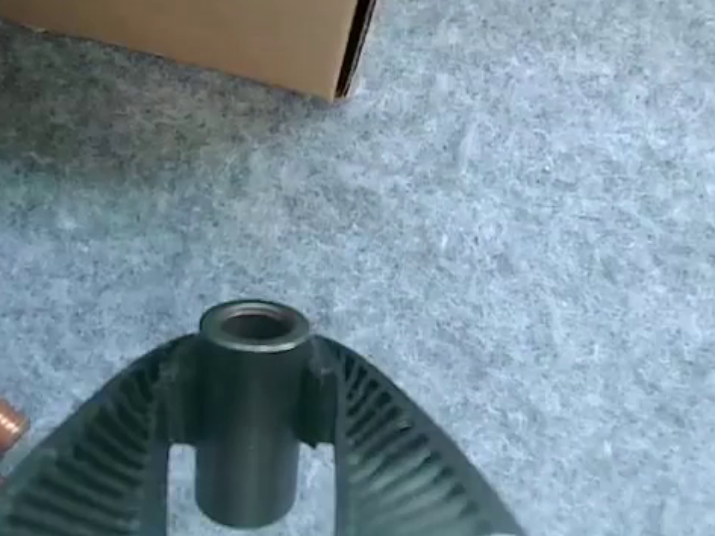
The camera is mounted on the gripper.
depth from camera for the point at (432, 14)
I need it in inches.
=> around 7.3 in
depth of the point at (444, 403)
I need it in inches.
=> around 6.6 in
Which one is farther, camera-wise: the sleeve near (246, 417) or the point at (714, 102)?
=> the point at (714, 102)
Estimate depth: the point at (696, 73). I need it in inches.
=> around 7.5 in
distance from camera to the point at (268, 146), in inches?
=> around 6.8 in
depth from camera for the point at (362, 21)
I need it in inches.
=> around 5.6 in
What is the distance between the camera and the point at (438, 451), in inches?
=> around 3.8 in
